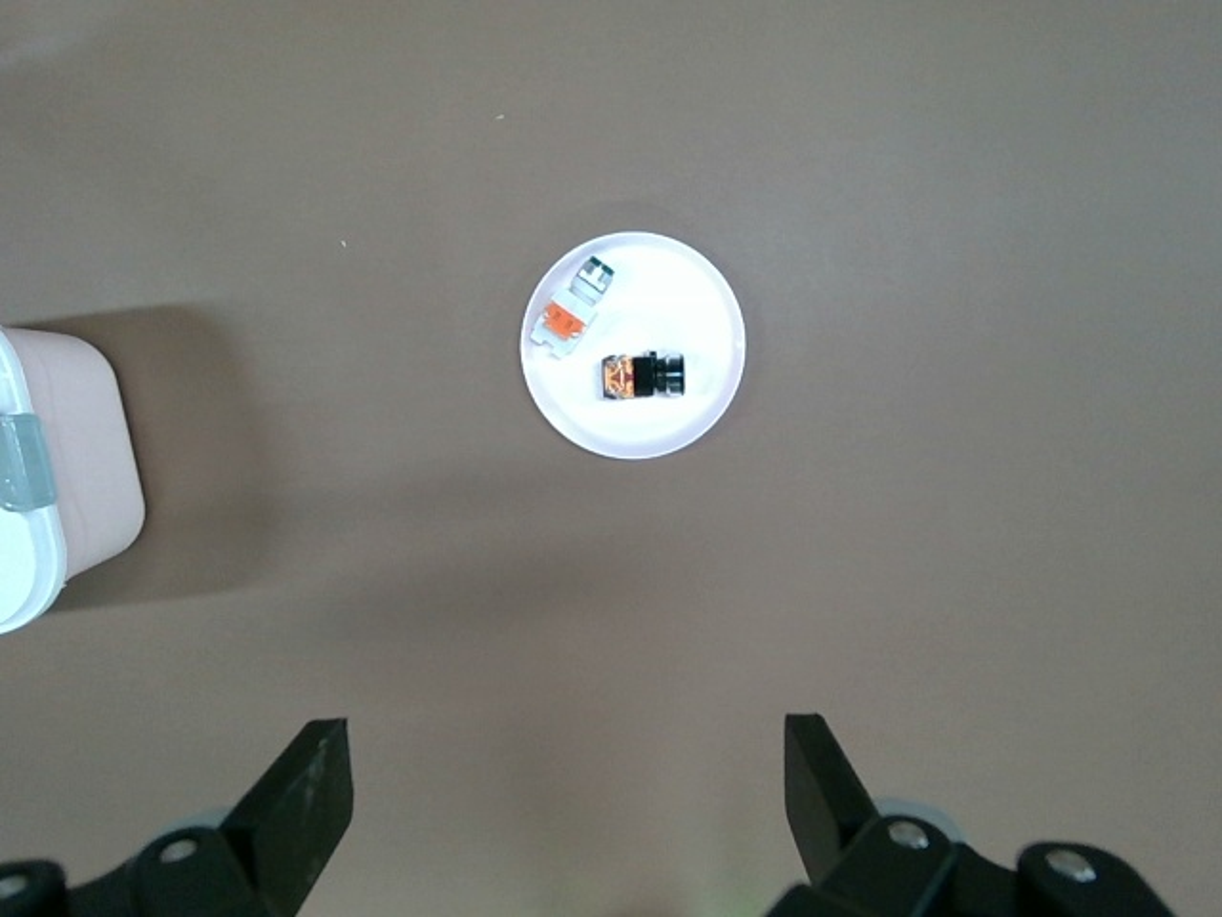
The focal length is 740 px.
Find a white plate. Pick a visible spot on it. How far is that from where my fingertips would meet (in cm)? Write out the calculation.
Where the fingertips would meet: at (566, 730), depth ~ 16.4 cm
White plate: at (669, 304), depth ~ 61.2 cm
Forward = object depth - fingertip depth = 61.2 - 16.4 = 44.8 cm
Right of the fingertips ~ 5.6 cm
Down from the fingertips ~ -18.9 cm
Straight-line distance = sqrt(forward**2 + right**2 + down**2) = sqrt(44.8**2 + 5.6**2 + (-18.9)**2) = 48.9 cm
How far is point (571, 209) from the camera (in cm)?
60.7
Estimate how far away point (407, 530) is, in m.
0.652
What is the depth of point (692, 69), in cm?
58.7
